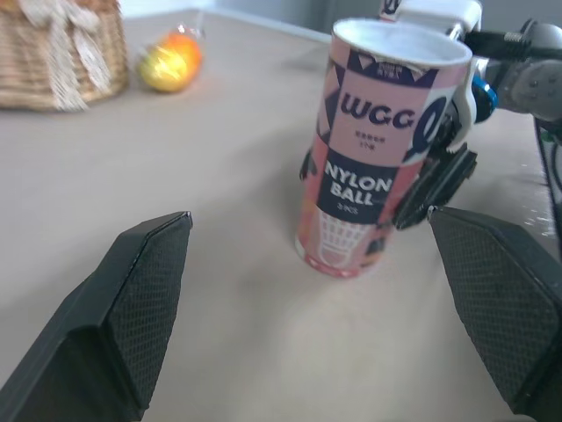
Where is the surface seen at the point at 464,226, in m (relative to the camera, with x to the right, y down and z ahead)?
(0.044, 0.004, 0.082)

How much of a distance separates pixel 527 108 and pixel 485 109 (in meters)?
0.058

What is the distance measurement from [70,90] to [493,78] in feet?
1.285

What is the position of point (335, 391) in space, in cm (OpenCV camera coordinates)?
(2.8, 9.2, 17.5)

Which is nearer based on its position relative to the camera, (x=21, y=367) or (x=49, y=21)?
(x=21, y=367)

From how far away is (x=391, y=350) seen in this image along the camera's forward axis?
19.9cm

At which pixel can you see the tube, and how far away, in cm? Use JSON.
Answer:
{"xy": [374, 167], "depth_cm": 17.5}

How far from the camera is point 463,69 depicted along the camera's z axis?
151 millimetres

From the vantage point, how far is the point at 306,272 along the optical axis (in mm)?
238

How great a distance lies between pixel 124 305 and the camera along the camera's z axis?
61mm

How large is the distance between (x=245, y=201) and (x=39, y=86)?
232 millimetres

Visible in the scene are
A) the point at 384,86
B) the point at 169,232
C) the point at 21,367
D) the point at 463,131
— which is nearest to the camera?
the point at 21,367

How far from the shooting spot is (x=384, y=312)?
22.0 centimetres

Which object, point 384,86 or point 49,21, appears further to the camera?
point 49,21

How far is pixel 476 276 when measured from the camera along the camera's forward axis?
0.078 metres

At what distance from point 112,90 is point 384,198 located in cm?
35.0

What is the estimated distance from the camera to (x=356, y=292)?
0.230 metres

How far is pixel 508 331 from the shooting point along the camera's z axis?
67 millimetres
